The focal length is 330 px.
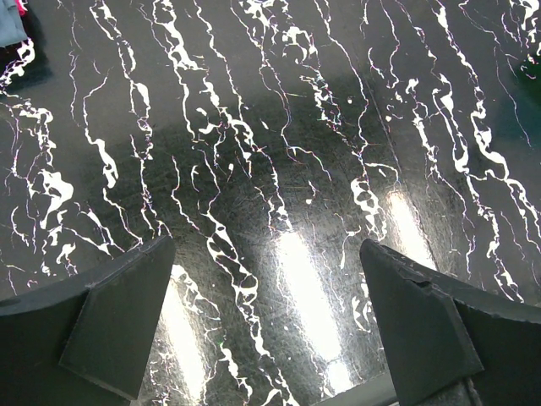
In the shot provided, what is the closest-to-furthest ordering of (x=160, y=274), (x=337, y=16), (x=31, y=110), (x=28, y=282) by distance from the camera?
(x=160, y=274) → (x=28, y=282) → (x=31, y=110) → (x=337, y=16)

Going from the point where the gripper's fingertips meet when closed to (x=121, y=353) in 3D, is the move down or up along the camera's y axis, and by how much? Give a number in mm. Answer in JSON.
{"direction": "down", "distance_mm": 26}

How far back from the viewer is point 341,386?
13.16 inches

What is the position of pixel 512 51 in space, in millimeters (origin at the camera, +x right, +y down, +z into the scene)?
(303, -195, 410)

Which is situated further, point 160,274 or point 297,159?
point 297,159

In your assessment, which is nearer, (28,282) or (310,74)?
(28,282)

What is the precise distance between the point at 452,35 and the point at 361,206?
0.250 m

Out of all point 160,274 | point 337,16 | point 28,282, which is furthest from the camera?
point 337,16

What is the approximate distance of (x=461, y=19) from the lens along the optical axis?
40.7 centimetres

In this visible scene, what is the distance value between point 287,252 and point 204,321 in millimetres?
109

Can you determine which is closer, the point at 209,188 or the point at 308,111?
the point at 209,188

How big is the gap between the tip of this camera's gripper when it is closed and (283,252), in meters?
0.198

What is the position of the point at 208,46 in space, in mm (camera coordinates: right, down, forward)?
(-70, -177, 363)

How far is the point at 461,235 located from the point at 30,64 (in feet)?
1.635

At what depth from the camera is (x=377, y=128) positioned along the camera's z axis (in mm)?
374

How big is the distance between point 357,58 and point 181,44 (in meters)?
0.200

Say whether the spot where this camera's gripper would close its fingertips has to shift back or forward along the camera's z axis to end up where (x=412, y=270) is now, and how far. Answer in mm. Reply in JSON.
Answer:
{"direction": "back", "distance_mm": 43}

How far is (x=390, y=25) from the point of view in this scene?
393 mm

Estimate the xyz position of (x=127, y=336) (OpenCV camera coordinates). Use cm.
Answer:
(-4.6, 4.1, 10.3)

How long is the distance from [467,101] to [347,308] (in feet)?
0.937

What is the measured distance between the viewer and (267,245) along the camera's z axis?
343mm

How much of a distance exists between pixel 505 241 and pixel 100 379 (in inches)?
16.83

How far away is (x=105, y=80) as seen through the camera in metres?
0.344

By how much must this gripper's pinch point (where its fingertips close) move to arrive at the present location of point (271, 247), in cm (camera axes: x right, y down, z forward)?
(0.2, 2.4, 19.4)

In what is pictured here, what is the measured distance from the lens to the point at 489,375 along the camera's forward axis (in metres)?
0.065

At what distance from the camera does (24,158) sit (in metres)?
0.325

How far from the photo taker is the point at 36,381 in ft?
0.217
